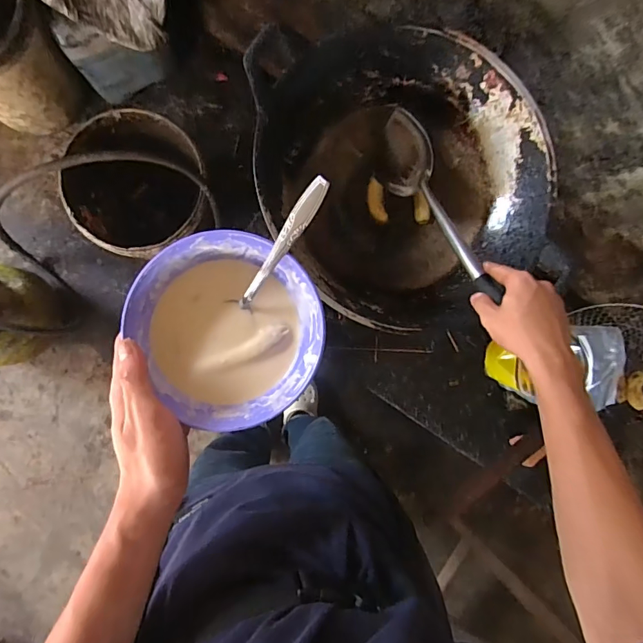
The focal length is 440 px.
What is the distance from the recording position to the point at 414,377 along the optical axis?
0.937 m

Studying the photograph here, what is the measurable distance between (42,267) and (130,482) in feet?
4.498

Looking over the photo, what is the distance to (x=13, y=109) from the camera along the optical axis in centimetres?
124.0

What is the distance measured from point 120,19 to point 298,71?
2.520 ft

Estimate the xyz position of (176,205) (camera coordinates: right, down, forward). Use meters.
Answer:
(-0.463, -0.370, 1.418)

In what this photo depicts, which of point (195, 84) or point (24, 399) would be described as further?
point (195, 84)

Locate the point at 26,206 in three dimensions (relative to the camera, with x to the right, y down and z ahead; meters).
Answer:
(-0.936, -0.363, 1.404)

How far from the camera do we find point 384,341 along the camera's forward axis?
91.4 centimetres

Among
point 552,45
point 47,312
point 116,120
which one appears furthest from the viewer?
point 47,312

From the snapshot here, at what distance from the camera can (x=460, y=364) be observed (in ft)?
3.162

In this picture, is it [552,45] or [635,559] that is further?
[552,45]

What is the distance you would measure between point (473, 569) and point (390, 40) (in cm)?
170.7

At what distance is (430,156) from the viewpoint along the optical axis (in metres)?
0.677

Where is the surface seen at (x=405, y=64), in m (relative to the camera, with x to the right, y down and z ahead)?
(0.131, -0.402, 0.704)

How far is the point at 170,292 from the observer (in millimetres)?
348

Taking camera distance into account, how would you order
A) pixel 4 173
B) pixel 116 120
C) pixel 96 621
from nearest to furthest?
pixel 96 621, pixel 116 120, pixel 4 173

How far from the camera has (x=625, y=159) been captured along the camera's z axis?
0.951 meters

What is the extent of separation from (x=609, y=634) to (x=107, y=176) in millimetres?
1412

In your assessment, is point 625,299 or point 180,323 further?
point 625,299

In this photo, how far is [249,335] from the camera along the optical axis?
35.8cm

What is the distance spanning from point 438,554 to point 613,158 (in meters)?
1.286

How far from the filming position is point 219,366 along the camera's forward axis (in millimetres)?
352

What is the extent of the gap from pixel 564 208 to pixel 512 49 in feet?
1.830
